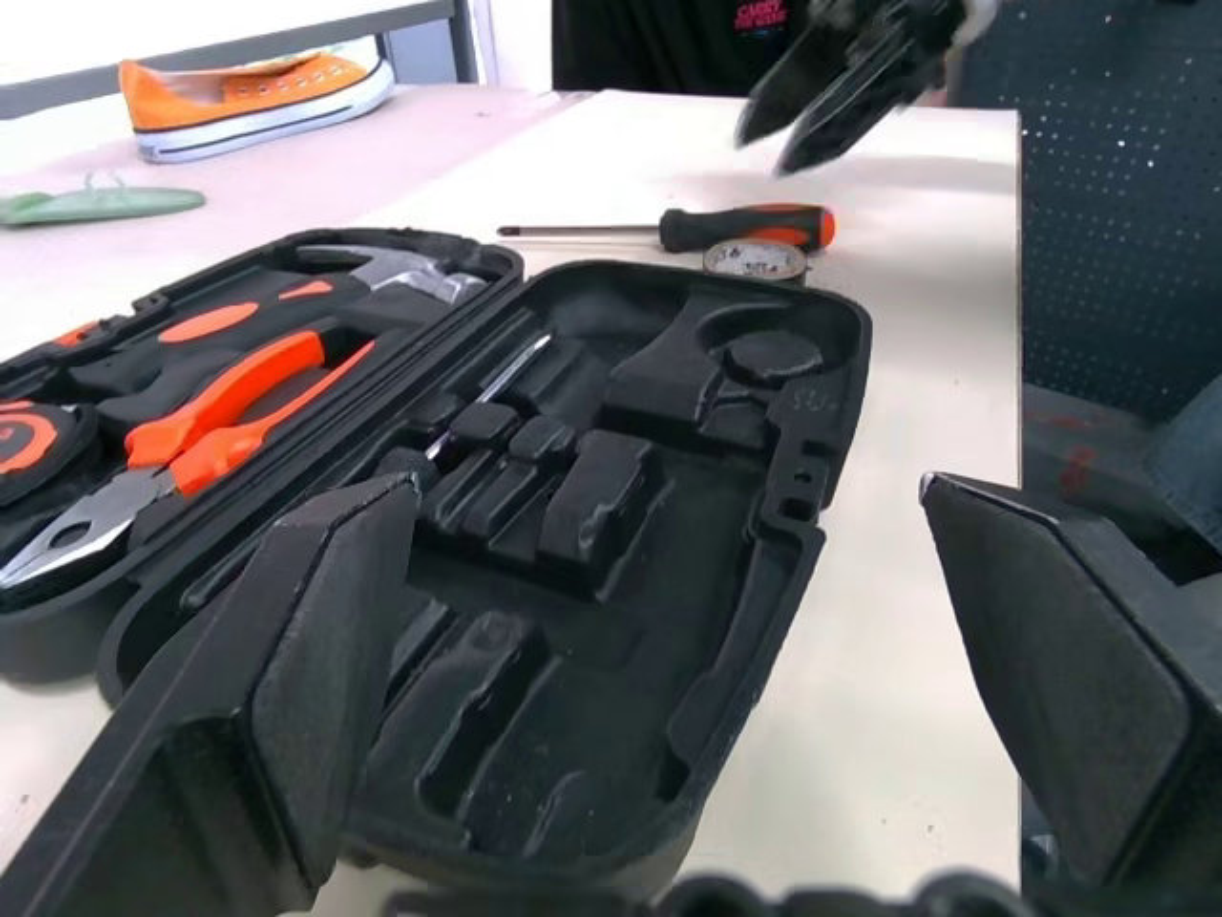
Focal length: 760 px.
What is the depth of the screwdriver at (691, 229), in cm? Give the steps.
Actual size ≈ 18.0 cm
Edge pixels: (499, 229), (835, 229)
Apparent size = 835 - 499 = 336 px
Depth = focal length × actual size / apparent size = 760 × 18.0 / 336 = 40.7 cm
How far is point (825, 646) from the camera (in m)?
0.17
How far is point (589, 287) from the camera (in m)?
0.32
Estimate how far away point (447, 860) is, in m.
0.12
